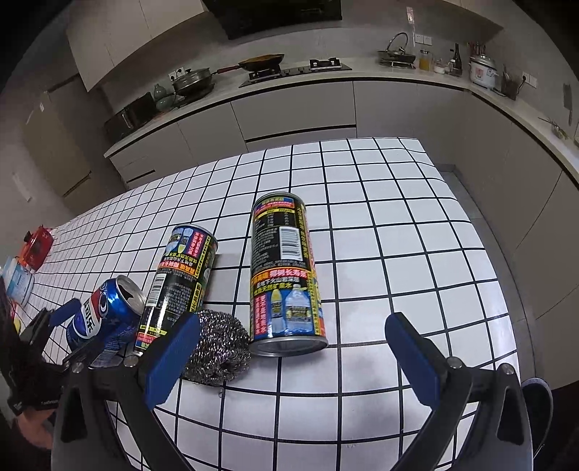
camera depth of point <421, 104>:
1060 mm
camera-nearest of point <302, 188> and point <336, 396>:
point <336, 396>
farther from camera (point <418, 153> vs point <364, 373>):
point <418, 153>
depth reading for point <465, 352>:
126 mm
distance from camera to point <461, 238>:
188 mm
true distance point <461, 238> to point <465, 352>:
121 mm
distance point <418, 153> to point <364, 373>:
320 mm
